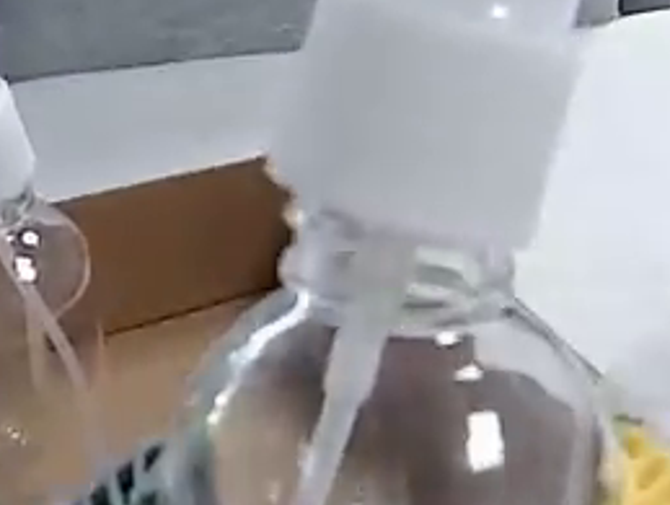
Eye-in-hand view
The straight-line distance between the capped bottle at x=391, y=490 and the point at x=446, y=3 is 3.8 centimetres.
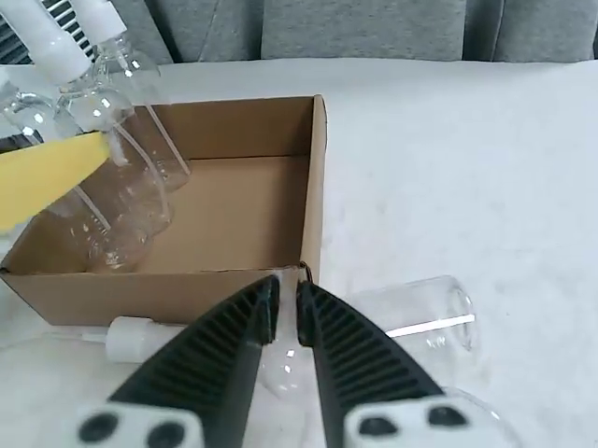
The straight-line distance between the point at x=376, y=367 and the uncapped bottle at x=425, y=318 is 14.8 centimetres.
